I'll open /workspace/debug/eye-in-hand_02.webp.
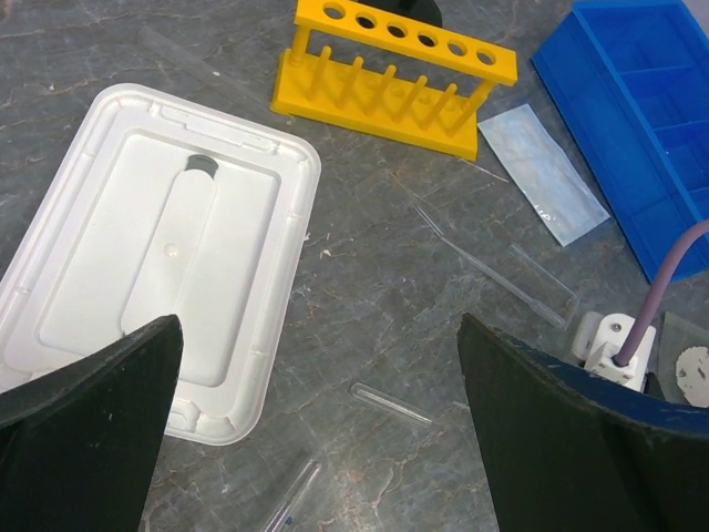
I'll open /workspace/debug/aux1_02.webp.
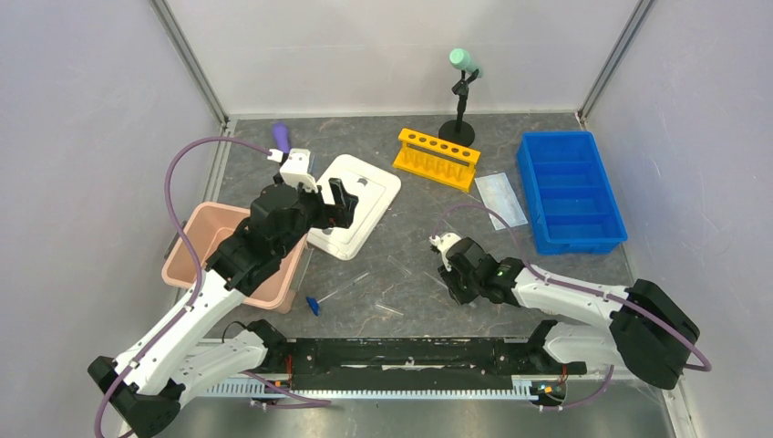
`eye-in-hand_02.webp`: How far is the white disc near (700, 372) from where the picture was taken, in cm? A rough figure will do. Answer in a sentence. In camera coordinates, the white disc near (700, 372) has a depth of 55 cm.
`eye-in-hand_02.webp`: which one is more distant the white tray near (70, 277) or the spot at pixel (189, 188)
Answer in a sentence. Looking at the white tray near (70, 277) and the spot at pixel (189, 188), the one further back is the spot at pixel (189, 188).
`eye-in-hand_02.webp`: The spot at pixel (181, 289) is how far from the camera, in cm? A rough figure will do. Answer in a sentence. Along the camera's viewing axis, the spot at pixel (181, 289) is 40 cm out.
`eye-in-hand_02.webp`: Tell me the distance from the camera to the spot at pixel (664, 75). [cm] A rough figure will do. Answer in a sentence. The z-distance from the camera to the spot at pixel (664, 75) is 65 cm.
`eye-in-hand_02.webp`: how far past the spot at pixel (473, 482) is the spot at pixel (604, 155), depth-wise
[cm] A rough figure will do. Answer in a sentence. The distance from the camera to the spot at pixel (604, 155) exceeds that to the spot at pixel (473, 482) by 16 cm.
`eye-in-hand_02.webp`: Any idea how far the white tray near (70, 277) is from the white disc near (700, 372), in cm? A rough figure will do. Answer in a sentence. The estimated distance from the white disc near (700, 372) to the white tray near (70, 277) is 65 cm.
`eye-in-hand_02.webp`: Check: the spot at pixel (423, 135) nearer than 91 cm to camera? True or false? True.
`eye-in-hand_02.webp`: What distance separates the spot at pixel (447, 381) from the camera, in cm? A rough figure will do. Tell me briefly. The depth of the spot at pixel (447, 381) is 45 cm.
